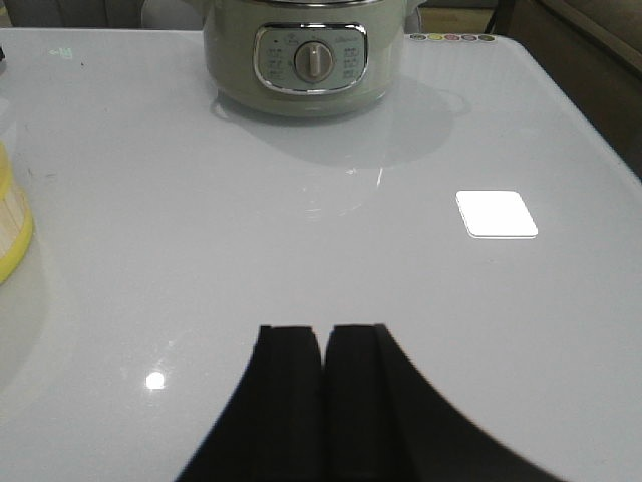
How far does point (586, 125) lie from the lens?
61.3 centimetres

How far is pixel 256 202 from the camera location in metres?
0.475

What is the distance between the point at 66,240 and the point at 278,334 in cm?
37.9

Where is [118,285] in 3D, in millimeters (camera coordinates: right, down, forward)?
(-157, 44, 393)

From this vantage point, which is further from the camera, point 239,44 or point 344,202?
point 239,44

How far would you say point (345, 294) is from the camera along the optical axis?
1.286ft

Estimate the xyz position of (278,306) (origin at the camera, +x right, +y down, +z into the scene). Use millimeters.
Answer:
(-30, 59, 380)

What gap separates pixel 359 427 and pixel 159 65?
0.702m

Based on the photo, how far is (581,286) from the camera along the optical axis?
0.411 m

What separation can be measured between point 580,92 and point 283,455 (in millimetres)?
1386

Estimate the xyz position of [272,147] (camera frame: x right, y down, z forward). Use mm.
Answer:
(-50, -92, 550)

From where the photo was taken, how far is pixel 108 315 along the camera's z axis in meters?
0.372

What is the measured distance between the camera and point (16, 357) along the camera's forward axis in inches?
13.52

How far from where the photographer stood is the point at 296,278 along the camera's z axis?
1.321 feet

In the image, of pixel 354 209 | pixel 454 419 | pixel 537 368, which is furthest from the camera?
pixel 354 209

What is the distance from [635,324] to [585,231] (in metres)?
0.108

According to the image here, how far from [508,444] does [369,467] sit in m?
0.272

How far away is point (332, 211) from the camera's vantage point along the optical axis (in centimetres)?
46.8

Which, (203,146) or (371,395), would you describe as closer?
(371,395)

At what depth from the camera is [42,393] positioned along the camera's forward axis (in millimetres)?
324

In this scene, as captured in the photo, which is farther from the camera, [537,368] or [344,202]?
[344,202]

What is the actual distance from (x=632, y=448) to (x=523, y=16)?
5.025 feet

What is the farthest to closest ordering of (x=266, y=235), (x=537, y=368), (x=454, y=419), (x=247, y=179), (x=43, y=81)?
(x=43, y=81)
(x=247, y=179)
(x=266, y=235)
(x=537, y=368)
(x=454, y=419)
